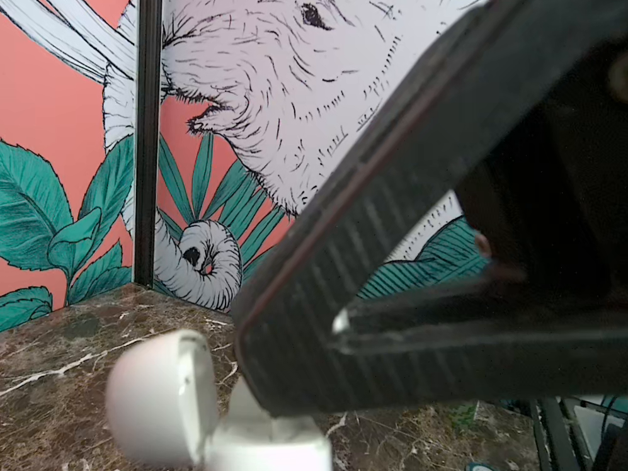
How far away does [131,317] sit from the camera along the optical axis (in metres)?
0.68

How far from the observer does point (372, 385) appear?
67 millimetres

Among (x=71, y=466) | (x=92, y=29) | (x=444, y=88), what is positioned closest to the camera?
(x=444, y=88)

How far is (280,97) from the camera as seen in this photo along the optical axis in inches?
29.08

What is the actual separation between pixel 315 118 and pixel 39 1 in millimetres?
445

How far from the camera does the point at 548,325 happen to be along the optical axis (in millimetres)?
66

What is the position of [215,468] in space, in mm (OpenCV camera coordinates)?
(-14, 31, 57)

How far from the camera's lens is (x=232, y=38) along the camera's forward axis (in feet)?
2.47

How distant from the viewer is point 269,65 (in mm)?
739

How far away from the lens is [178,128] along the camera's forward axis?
819mm

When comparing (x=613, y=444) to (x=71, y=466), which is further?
(x=71, y=466)

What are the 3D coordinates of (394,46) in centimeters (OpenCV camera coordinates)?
(11.4, -26.1, 66.9)

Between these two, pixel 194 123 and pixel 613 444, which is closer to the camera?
pixel 613 444

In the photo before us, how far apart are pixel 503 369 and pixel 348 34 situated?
2.281ft

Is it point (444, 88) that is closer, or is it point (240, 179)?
point (444, 88)

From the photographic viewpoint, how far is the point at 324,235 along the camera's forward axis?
64 millimetres

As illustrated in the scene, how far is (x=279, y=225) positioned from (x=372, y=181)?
0.72m

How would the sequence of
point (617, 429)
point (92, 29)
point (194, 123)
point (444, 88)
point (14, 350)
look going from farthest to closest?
point (194, 123) → point (92, 29) → point (14, 350) → point (617, 429) → point (444, 88)

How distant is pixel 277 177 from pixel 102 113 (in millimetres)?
333

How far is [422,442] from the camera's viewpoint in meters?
0.50

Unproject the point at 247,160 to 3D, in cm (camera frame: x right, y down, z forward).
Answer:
(-12.6, -12.7, 77.8)

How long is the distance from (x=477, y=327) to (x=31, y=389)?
1.837 feet

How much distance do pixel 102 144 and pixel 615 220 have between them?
2.691 ft
